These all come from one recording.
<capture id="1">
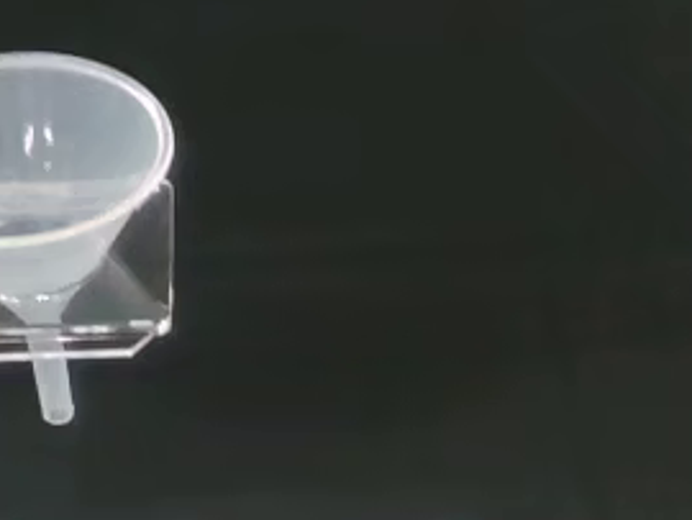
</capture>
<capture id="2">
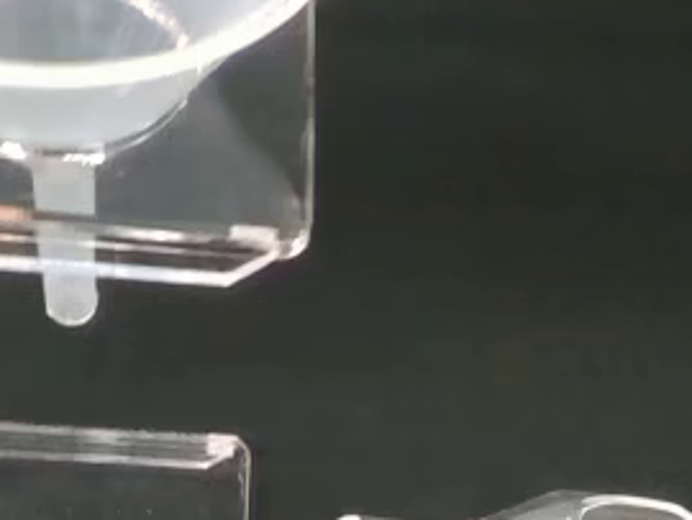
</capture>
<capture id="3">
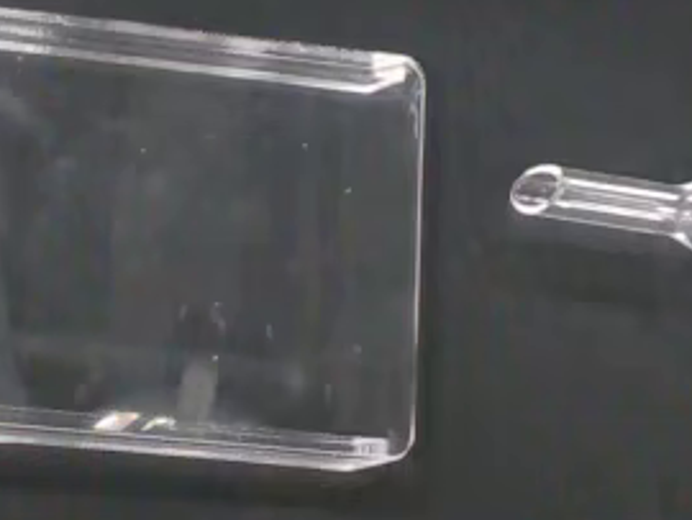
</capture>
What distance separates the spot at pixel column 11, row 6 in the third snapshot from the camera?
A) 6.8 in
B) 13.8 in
B
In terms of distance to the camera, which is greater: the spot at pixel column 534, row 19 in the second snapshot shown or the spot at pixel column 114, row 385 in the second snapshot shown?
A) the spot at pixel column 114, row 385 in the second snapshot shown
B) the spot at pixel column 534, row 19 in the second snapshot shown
B
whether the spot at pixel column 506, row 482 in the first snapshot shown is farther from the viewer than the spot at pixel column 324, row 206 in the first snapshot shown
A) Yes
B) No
B
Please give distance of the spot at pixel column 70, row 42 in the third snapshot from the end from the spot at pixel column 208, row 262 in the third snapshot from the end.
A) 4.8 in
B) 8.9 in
B
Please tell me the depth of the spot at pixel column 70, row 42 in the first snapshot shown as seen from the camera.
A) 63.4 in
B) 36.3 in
B
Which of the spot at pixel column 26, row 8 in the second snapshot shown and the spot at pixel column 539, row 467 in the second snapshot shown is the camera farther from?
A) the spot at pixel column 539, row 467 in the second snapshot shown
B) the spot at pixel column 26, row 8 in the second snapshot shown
A
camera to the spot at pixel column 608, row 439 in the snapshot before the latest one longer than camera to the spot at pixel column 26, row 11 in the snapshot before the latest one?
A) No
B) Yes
B
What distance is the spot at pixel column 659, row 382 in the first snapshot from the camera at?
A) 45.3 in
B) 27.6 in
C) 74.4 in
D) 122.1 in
B
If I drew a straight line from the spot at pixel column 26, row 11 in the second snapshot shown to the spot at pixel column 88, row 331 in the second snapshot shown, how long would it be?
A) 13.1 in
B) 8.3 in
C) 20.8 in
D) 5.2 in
B
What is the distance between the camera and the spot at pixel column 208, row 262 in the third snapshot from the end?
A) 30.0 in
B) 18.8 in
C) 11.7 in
A
